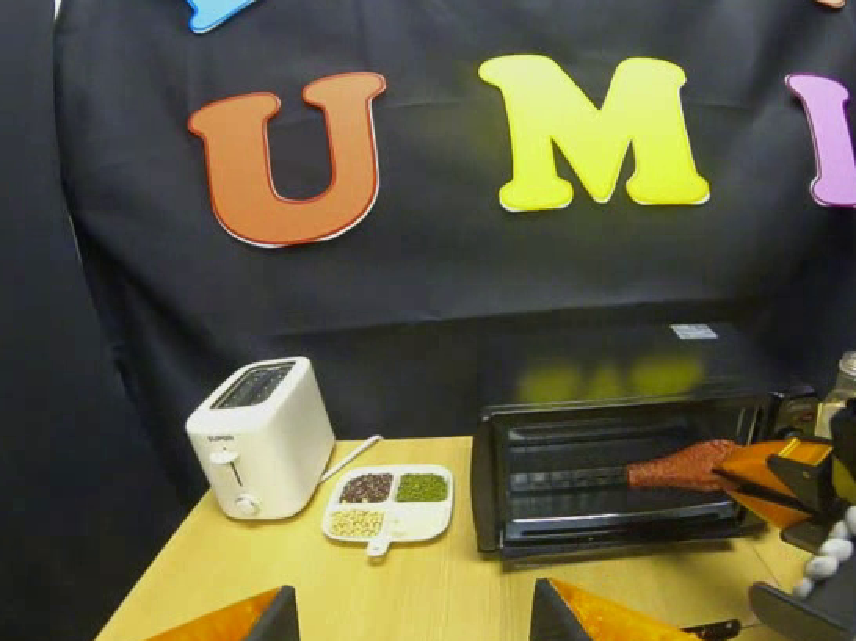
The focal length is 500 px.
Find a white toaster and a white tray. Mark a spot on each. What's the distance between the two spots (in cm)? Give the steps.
White toaster: at (262, 438), depth ≈ 51.2 cm
White tray: at (395, 519), depth ≈ 54.6 cm
Offset in the image plane ≈ 17.8 cm
Depth offset = 54.6 − 51.2 = 3.4 cm
Total distance = √(offset in the image plane² + depth offset²) = √(17.8² + 3.4²) = 18.1 cm
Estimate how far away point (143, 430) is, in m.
0.739
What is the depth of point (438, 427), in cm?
79.0
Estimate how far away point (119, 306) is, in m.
0.674
